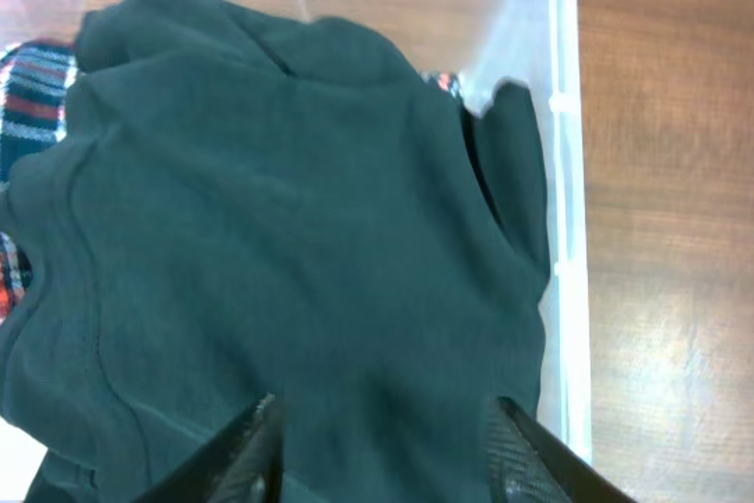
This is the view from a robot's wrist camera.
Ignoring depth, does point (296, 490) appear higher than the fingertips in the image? Nope
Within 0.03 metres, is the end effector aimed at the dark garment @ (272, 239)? Nope
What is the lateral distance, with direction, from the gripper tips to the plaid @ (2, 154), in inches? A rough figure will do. Left 7 inches
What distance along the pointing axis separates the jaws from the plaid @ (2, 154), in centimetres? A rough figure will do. 13 centimetres
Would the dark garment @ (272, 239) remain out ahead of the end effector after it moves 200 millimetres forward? Nope
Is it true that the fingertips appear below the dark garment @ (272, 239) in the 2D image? Yep
